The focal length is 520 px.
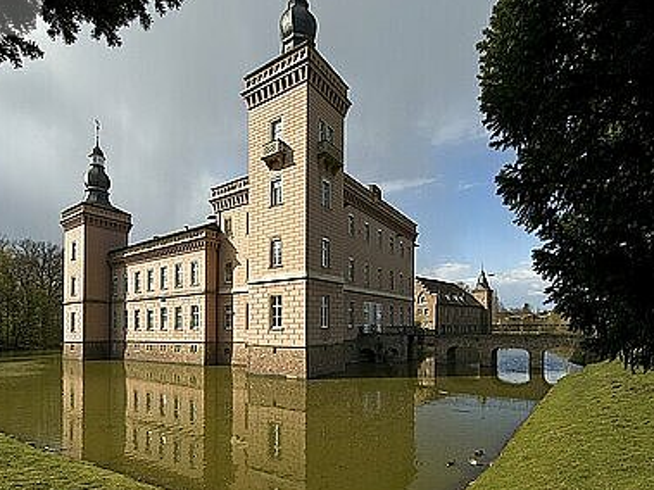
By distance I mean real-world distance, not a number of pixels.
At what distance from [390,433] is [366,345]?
61.8ft

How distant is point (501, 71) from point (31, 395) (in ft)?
69.6

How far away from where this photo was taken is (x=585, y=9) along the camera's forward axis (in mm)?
4913

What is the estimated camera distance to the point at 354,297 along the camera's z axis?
110ft

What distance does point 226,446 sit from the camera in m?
12.1

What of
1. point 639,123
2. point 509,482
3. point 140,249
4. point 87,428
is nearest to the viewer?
point 639,123

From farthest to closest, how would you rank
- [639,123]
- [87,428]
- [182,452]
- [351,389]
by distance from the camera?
[351,389] > [87,428] > [182,452] > [639,123]

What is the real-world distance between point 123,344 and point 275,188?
852 inches

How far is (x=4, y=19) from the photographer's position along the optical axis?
4190 millimetres

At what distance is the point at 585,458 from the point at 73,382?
948 inches

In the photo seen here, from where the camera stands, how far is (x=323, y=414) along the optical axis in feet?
52.0

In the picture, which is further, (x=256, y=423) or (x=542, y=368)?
(x=542, y=368)

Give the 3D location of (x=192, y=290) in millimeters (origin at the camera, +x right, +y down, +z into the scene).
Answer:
(-9244, 3151, 34946)

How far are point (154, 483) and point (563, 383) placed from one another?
1701cm

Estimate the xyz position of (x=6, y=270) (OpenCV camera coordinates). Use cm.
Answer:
(-3399, 268, 5307)

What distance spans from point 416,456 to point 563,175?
7.74 metres

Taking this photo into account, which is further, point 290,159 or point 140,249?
point 140,249

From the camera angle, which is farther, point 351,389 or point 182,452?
point 351,389

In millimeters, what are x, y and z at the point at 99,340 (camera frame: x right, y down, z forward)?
(-18313, 7708, 40549)

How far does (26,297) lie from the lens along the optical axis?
54.5 m

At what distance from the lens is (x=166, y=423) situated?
47.9 feet

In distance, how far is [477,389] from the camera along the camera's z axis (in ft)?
73.4

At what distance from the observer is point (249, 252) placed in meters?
29.5
